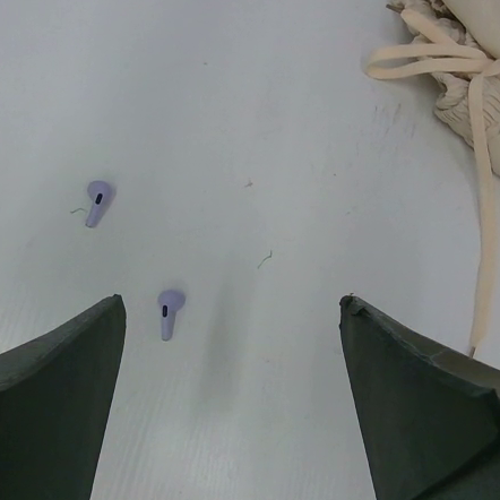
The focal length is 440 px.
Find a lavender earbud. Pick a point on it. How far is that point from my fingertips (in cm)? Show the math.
Where the fingertips would meet: at (232, 304), depth ≈ 14.9 cm
Lavender earbud: at (171, 301), depth ≈ 29.2 cm
Forward = object depth − fingertip depth = 29.2 − 14.9 = 14.3 cm
Right of the fingertips ≈ -4.2 cm
Down from the fingertips ≈ 1.4 cm
Total distance = √(forward² + right² + down²) = √(14.3² + (-4.2)² + 1.4²) = 15.0 cm
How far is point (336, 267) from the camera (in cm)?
33.0
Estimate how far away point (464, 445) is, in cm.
7.0
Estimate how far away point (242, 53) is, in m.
0.36
